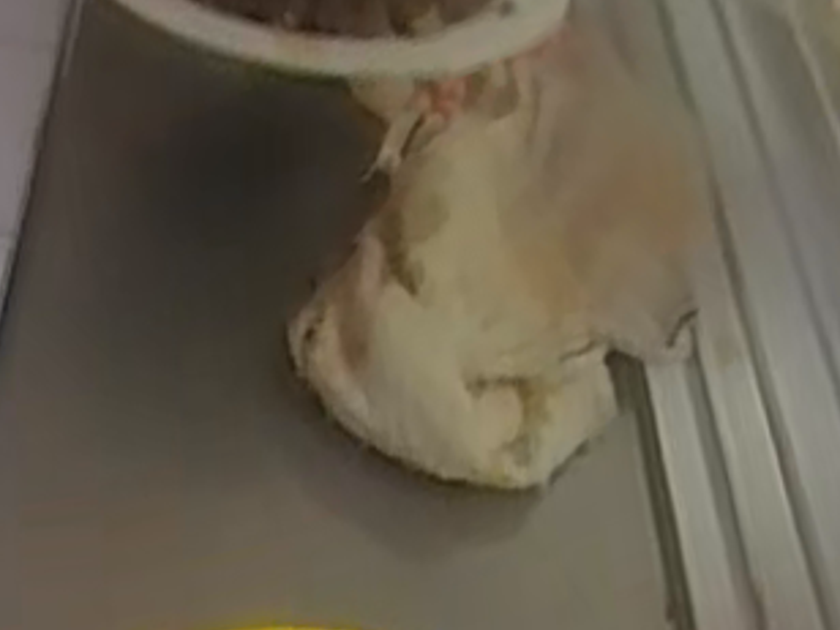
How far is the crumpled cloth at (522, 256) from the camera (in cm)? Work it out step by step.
Opposite edges: (525, 52), (525, 490)
Real size ≈ 13.4 cm
Size in pixels = 490 - 52 = 438 px
Focal length ≈ 1650 px
Depth = focal length × real size / size in pixels = 1650 × 13.4 / 438 = 50.5 cm
